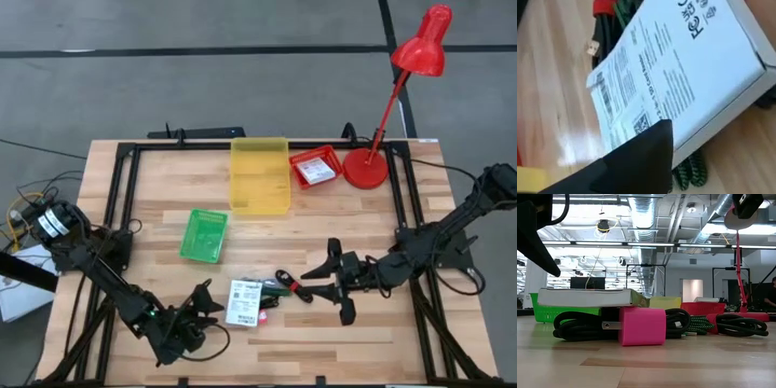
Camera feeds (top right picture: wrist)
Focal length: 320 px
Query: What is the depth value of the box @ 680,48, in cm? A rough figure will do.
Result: Roughly 14 cm.
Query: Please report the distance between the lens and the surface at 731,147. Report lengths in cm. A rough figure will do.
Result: 17 cm, roughly.
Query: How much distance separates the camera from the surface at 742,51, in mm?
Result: Somewhere near 111 mm.
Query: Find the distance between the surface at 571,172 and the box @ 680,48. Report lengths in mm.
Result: ~255 mm
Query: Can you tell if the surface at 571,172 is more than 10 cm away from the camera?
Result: yes
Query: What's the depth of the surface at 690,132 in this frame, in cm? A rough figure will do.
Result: Looks like 13 cm.
